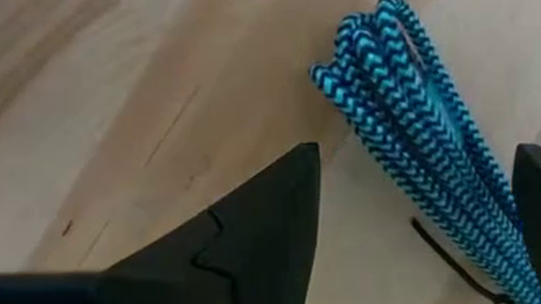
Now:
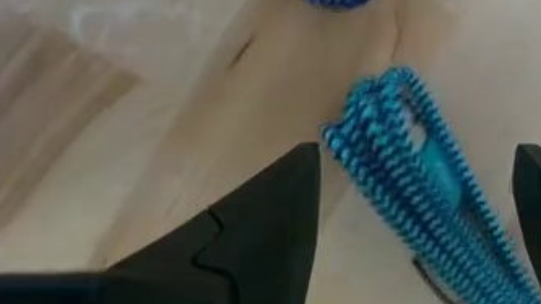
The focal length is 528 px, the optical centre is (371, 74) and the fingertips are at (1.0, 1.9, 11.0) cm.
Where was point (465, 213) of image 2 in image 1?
[468, 156]
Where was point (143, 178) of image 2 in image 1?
[120, 120]
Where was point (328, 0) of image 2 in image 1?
out of view
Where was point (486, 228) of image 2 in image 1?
[490, 172]
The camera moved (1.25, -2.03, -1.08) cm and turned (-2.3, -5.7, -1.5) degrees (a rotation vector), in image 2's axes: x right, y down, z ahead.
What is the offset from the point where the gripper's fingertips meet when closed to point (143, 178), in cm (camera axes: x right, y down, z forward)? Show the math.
Match in image 1: (120, 120)
Lens distortion: small
Without the rotation = (120, 120) rotated by (2.3, 5.7, 1.5) degrees = (181, 92)
Disparity in y = 92 - 178 = -86 px
Pixels from centre = 92 - 74 = 18 px
Depth = (focal length * move down - pixels from centre * move ahead) / disparity = (528 * (-2.03) - 18 * (-1.08)) / (-86) = (-1071.84 - (-19.44)) / (-86) = -1052.4 / (-86) = 12.2 cm
Right of the camera = (x - centre x) * depth / focal length = (143 - 371) * 12.2 / 528 = -5.3 cm
Down from the camera = (y - centre y) * depth / focal length = (178 - 74) * 12.2 / 528 = 2.4 cm
Offset = (right, down, depth) - fingertips = (-5.3, 2.4, 12.2) - (1.0, 1.9, 11.0) = (-6.3, 0.5, 1.2) cm
Between the fingers? no
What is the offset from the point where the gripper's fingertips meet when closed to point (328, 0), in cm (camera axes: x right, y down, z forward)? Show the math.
Match in image 1: out of view, so can't triangulate
Depth by eye: about 10.8 cm
Right of the camera = (x - centre x) * depth / focal length = (328 - 371) * 10.8 / 528 = -0.9 cm
Down from the camera = (y - centre y) * depth / focal length = (0 - 74) * 10.8 / 528 = -1.5 cm
Offset = (right, down, depth) - fingertips = (-0.9, -1.5, 10.8) - (1.0, 1.9, 11.0) = (-1.9, -3.4, -0.2) cm
Between the fingers? no
